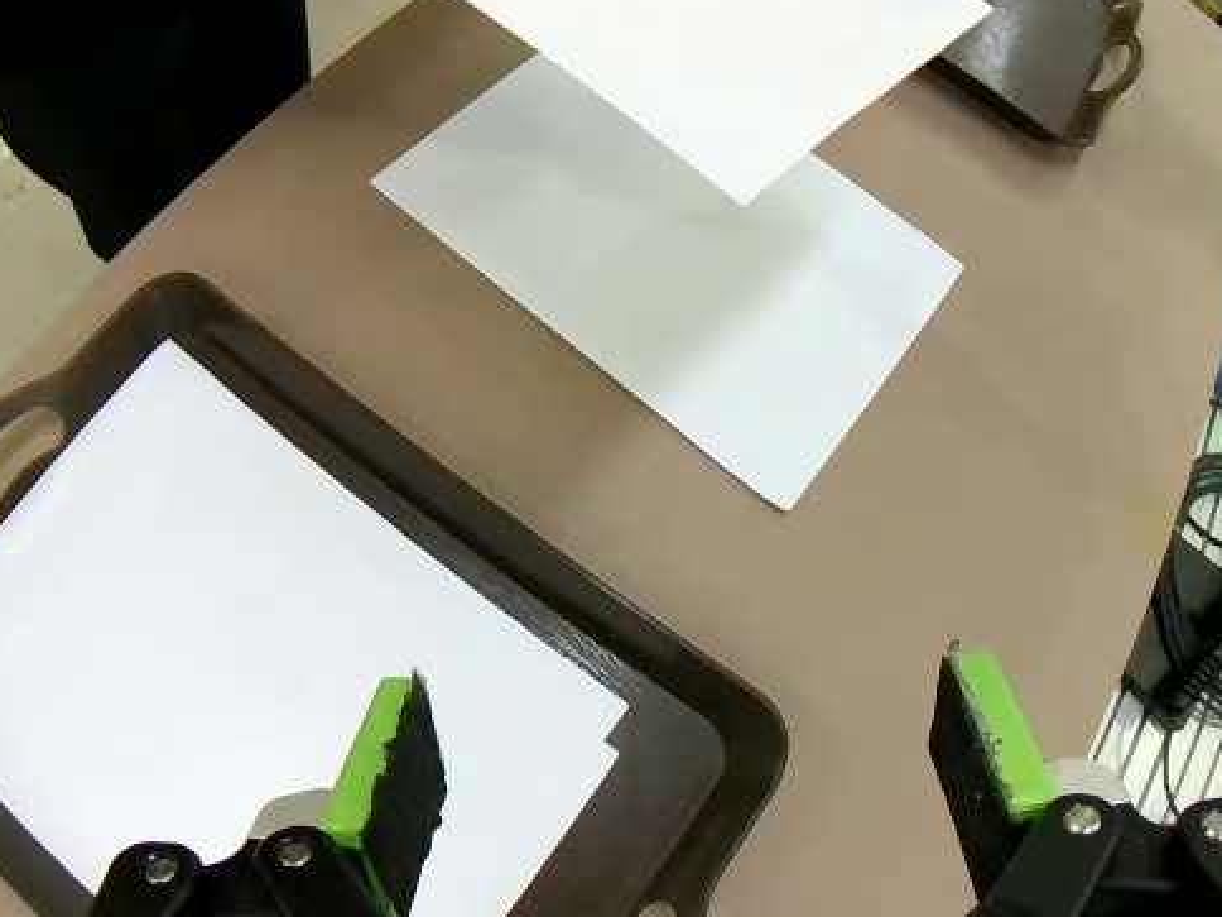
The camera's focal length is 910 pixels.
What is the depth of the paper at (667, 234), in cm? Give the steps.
Physical size ≈ 29.5 cm
Opposite edges: (483, 96), (875, 390)
Apparent size = √((875 − 483)² + (390 − 96)²) = 490 px
Distance = focal length × physical size / apparent size = 910 × 29.5 / 490 = 54.8 cm
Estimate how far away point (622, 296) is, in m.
0.493
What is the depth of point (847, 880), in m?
0.401
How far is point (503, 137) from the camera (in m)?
0.520
